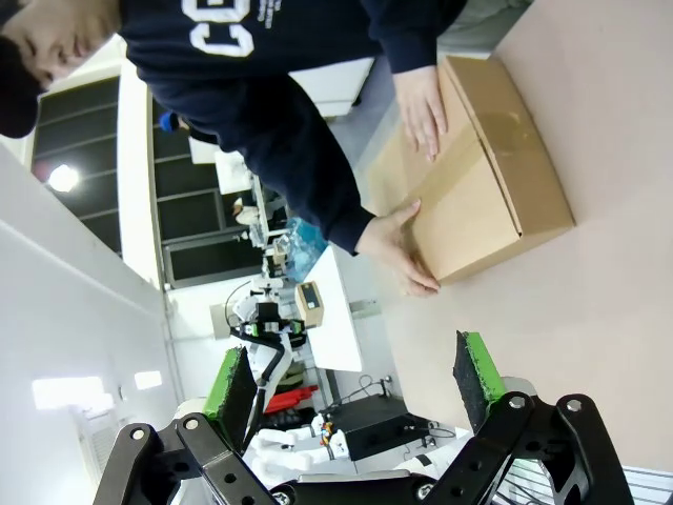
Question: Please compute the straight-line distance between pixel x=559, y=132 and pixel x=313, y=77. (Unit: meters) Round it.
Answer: 2.3 metres.

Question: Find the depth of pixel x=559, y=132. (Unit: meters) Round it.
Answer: 0.4 metres.

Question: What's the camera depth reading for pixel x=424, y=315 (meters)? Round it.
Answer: 0.9 metres.

